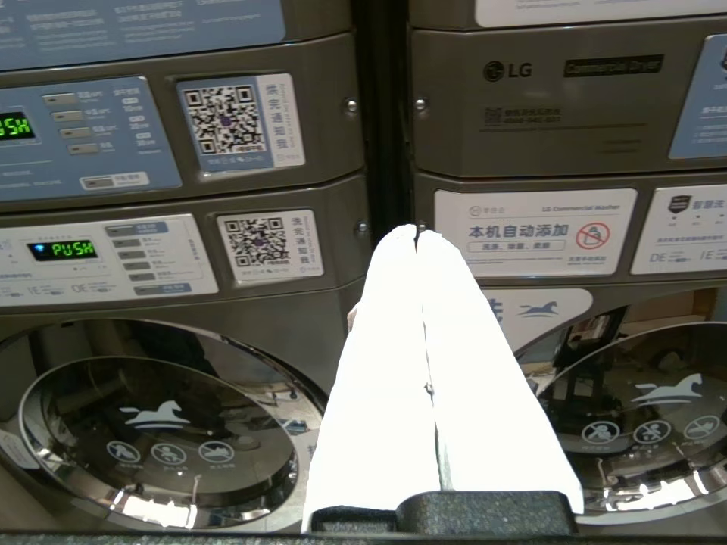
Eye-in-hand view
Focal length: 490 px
Operator: How far is the red prohibition sign at pixel <593, 235> from me, looking through this camera?
a: 76.0 cm
b: 35.8 cm
c: 110.8 cm
d: 52.2 cm
Robot: d
Operator: How far is the QR sticker at pixel <261, 242> from me, looking through this camera?
a: 5.7 cm
b: 25.8 cm
c: 54.6 cm
d: 12.2 cm
Robot: c
Operator: How far is point <613, 203> from me, looking through this camera?
a: 214.1 cm
b: 103.2 cm
c: 24.0 cm
d: 49.7 cm
Robot: d
Operator: How far is point <274, 209> from me, looking through this camera?
a: 78.8 cm
b: 34.3 cm
c: 52.0 cm
d: 119.4 cm
Robot: c
